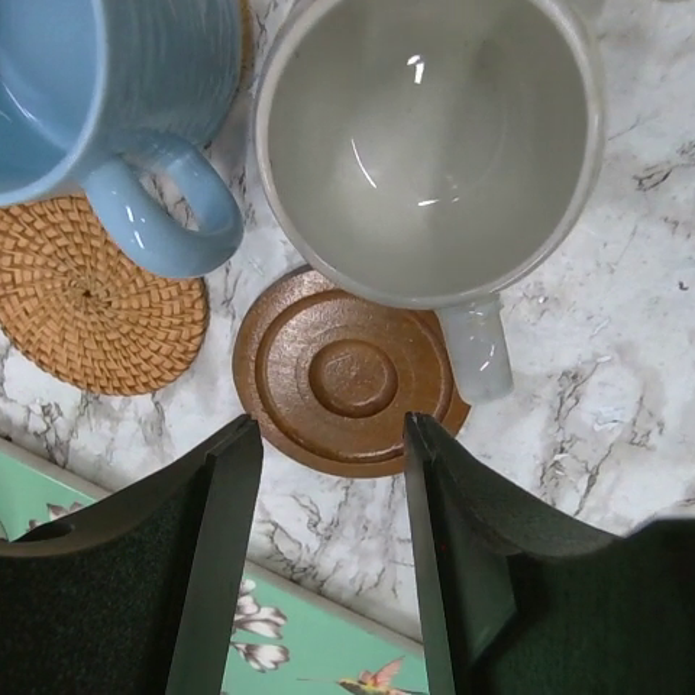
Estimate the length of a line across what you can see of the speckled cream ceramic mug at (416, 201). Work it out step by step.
Physical size ≈ 7.3 cm
Edges: (270, 201), (584, 201)
Apparent size = 584 − 270 = 314 px
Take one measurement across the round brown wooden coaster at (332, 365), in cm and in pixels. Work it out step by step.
Physical size ≈ 10.9 cm
Edges: (237, 341), (463, 423)
Apparent size = √((463 − 237)² + (423 − 341)²) = 240 px
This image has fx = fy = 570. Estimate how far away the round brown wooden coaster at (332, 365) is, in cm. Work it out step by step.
Distance from the camera = focal length × physical size / apparent size = 570 × 10.9 / 240 = 25.9 cm
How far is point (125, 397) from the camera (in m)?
0.288
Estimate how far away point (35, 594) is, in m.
0.047
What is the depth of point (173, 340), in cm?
26.2
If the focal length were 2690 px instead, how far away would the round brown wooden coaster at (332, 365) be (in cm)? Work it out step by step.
Distance from the camera = focal length × physical size / apparent size = 2690 × 10.9 / 240 = 122.2 cm
